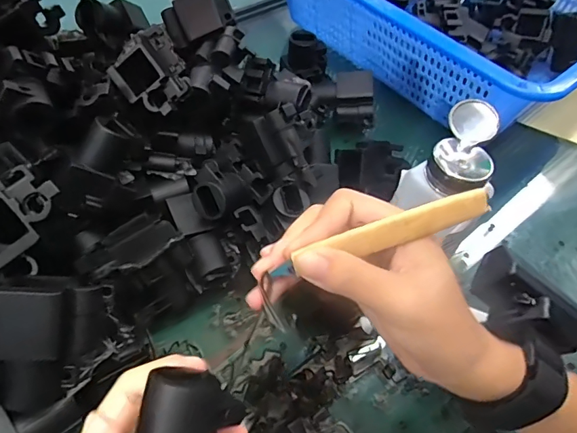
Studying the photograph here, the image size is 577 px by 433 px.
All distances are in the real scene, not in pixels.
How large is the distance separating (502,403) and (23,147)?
0.348m

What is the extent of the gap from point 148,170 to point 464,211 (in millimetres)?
262

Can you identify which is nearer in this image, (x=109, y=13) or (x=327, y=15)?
(x=109, y=13)

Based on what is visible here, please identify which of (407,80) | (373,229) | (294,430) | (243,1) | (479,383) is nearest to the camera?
(373,229)

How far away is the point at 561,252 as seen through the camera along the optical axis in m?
0.411

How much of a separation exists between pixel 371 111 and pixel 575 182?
0.497m

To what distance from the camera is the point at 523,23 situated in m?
0.512

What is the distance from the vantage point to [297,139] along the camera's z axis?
0.333 metres

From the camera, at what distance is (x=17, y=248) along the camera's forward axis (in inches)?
10.33

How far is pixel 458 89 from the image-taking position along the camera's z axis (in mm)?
424

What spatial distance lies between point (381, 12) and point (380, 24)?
0.016 metres

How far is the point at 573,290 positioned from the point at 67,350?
39.2 cm

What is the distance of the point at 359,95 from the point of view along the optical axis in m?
0.450

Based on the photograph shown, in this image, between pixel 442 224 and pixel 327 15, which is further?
pixel 327 15

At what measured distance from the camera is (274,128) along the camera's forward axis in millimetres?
336

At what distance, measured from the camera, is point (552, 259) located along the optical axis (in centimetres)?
40.5

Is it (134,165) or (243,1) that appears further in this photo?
(243,1)

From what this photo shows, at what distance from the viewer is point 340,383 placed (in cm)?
32.9

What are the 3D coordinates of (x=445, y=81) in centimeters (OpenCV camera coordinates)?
(15.7, -13.6, 43.2)

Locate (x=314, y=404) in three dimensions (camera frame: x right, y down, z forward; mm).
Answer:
(18, 128, 314)

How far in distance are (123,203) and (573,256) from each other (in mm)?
397

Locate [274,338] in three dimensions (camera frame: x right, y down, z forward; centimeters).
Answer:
(-1.1, 9.2, 34.8)

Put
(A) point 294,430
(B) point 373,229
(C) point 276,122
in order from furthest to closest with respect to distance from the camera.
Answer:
(C) point 276,122
(A) point 294,430
(B) point 373,229
